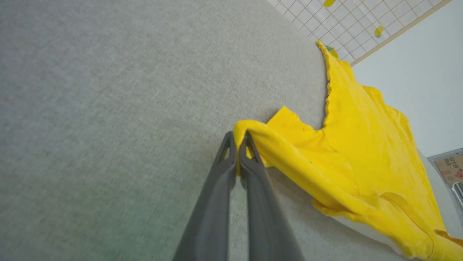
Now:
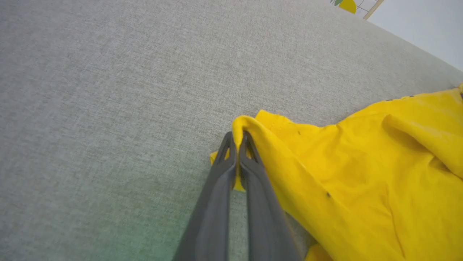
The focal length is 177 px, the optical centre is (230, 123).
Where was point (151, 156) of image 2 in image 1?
[208, 136]
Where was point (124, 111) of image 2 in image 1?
[190, 96]
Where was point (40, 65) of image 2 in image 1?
[121, 35]
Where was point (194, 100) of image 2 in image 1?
[239, 103]
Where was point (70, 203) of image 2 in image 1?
[144, 158]
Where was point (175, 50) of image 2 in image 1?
[228, 60]
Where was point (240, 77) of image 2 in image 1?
[269, 95]
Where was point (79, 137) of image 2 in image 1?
[155, 107]
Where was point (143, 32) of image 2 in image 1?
[205, 37]
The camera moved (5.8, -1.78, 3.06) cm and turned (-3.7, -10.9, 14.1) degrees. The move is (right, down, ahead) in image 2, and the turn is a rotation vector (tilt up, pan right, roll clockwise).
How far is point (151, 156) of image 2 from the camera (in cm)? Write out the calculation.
Match in image 1: (208, 136)
Lens distortion: small
With the camera's turn undone = (208, 136) rotated by (3.7, 10.9, -14.1) degrees = (244, 125)
Disparity in x = 244 - 151 = 93 px
Pixels from centre = 244 - 230 = 14 px
Depth = (focal length × move right - pixels from centre × move ahead) / disparity = (177 × 5.8 - 14 × 3.06) / 93 = (1026.6 - 42.84) / 93 = 983.76 / 93 = 10.6 cm
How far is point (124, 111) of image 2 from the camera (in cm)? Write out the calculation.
Match in image 1: (190, 96)
Lens distortion: small
With the camera's turn undone = (190, 96) rotated by (3.7, 10.9, -14.1) degrees = (217, 92)
Disparity in x = 217 - 124 = 93 px
Pixels from centre = 217 - 230 = -13 px
Depth = (focal length × move right - pixels from centre × move ahead) / disparity = (177 × 5.8 - (-13) × 3.06) / 93 = (1026.6 - (-39.78)) / 93 = 1066.38 / 93 = 11.5 cm
